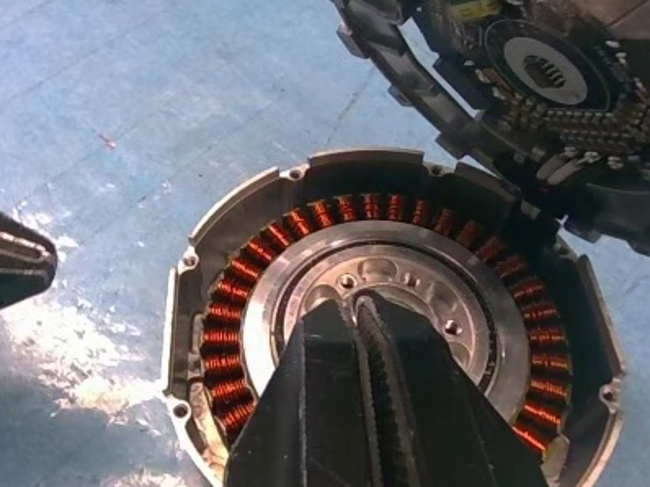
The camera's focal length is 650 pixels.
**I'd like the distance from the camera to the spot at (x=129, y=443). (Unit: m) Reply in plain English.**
The depth at the spot at (x=129, y=443) is 0.151 meters.

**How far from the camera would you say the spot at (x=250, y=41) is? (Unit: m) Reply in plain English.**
The spot at (x=250, y=41) appears at a camera distance of 0.233 meters.

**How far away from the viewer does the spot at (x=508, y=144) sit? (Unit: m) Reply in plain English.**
The distance between the lens and the spot at (x=508, y=144) is 0.139 meters.

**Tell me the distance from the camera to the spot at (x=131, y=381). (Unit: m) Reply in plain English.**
The spot at (x=131, y=381) lies at roughly 0.159 meters from the camera.

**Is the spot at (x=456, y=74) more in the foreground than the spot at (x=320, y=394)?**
no

